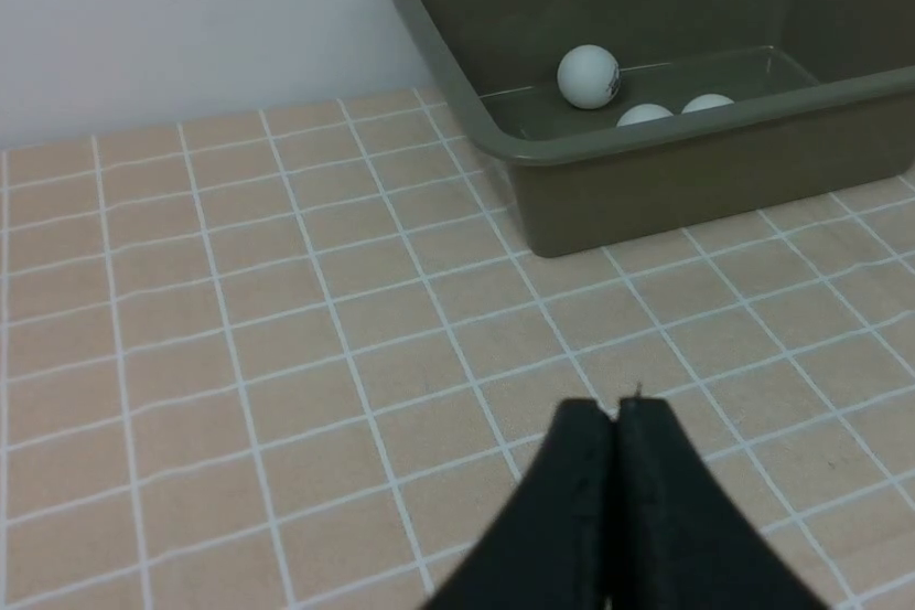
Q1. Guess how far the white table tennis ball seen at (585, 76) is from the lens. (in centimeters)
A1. Roughly 61.5 centimeters.

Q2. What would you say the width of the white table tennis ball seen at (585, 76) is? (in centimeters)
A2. Roughly 3.9 centimeters.

